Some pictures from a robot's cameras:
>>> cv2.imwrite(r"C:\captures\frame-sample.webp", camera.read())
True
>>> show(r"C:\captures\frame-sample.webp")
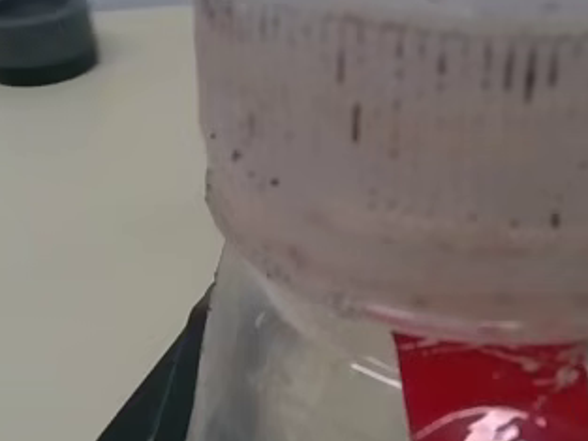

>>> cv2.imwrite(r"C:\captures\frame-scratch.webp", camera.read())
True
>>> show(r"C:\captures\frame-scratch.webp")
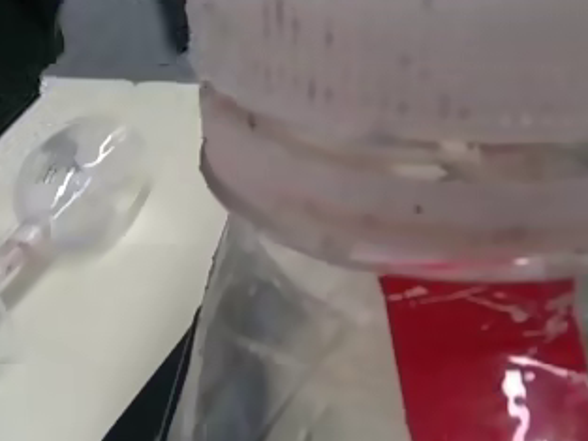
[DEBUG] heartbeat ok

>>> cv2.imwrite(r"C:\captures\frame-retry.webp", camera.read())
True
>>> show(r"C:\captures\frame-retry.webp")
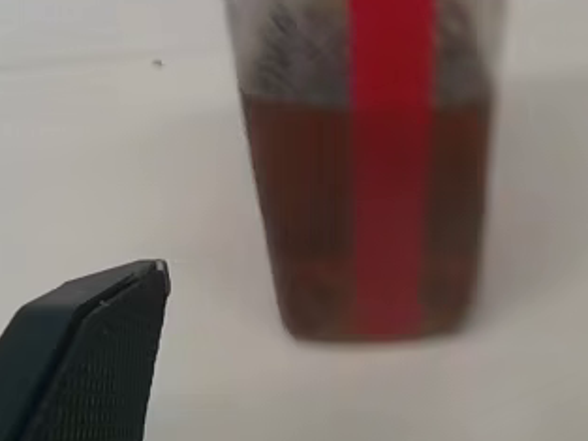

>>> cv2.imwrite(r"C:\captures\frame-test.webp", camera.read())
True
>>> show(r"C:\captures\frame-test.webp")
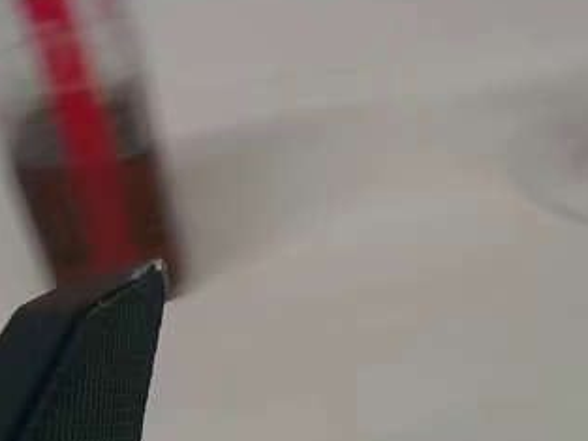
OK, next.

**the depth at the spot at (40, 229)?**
roughly 8.6 inches

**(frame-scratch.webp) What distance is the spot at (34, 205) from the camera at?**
roughly 18.3 inches

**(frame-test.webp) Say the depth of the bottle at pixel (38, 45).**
roughly 6.8 inches

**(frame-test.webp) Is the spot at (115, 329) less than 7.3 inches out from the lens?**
yes

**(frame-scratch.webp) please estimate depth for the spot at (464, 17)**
roughly 2.3 inches

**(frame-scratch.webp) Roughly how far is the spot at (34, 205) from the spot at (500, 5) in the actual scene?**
roughly 17.4 inches

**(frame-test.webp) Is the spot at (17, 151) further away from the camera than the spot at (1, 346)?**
yes

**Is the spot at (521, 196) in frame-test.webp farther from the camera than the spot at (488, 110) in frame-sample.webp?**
yes

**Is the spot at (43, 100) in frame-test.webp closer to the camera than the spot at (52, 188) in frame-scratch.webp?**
yes

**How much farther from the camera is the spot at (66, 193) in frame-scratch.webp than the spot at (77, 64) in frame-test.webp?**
11.5 inches

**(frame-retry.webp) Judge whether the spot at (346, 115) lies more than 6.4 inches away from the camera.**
no

